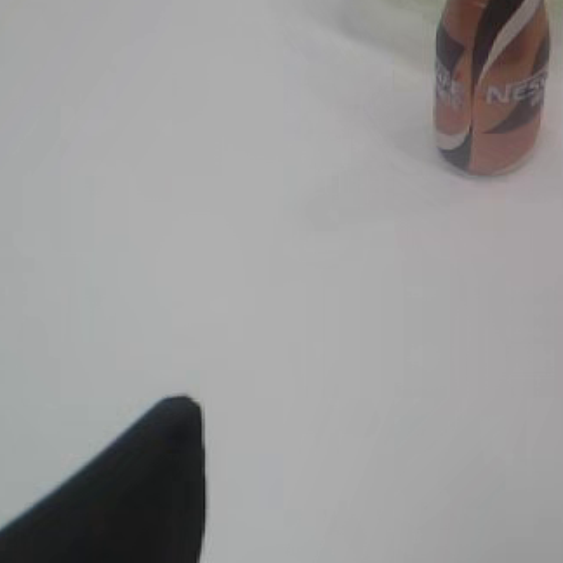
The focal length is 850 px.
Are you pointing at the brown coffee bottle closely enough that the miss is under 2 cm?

no

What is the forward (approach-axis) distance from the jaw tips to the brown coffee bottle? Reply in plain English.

Moving straight along its axis, the tool tip reaches the level of the brown coffee bottle after 30.4 cm.

